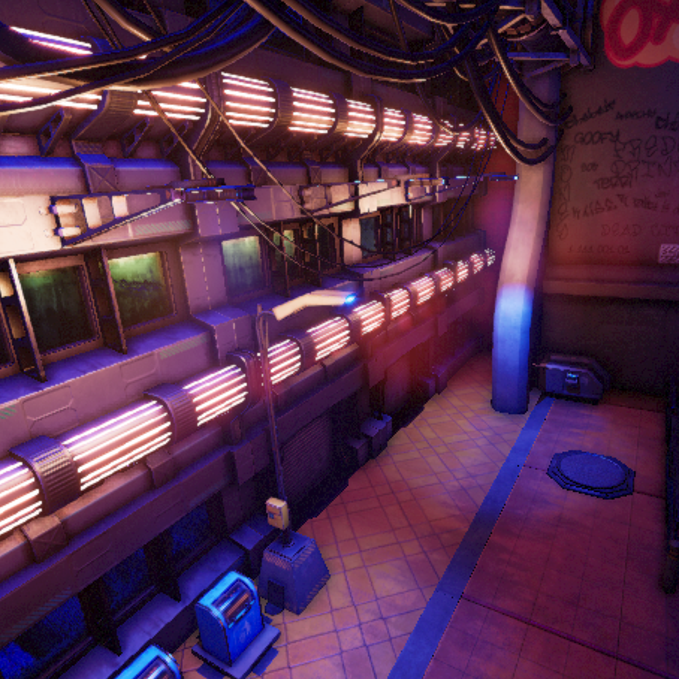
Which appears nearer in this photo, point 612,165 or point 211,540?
point 211,540

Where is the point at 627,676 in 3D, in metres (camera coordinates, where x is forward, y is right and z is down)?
(7.33, 4.57, 5.33)

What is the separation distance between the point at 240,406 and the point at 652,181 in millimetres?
14907

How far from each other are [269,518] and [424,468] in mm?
5576

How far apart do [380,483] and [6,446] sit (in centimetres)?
885

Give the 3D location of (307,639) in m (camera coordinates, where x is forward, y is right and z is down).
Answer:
(8.55, -0.54, 5.32)

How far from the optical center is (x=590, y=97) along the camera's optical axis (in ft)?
50.2

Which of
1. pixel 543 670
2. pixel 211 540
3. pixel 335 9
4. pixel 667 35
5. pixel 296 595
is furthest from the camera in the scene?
pixel 667 35

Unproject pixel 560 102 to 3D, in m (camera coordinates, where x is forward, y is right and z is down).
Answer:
(14.91, 7.09, -7.58)

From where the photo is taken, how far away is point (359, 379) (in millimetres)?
12967

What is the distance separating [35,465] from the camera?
5.79 metres

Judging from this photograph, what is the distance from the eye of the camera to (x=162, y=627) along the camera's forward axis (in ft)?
27.3

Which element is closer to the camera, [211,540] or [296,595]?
[296,595]

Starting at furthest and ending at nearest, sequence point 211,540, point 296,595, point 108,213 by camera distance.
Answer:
1. point 211,540
2. point 296,595
3. point 108,213

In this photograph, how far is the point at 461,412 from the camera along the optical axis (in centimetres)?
1629

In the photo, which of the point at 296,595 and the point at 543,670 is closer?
the point at 543,670

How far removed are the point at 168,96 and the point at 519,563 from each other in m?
10.5

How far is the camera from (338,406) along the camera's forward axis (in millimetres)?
12853

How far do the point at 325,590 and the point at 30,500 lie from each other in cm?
590

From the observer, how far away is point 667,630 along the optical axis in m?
7.99

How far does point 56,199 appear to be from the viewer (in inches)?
238

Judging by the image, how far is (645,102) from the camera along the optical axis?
1452 cm

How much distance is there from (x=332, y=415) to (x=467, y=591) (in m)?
5.44
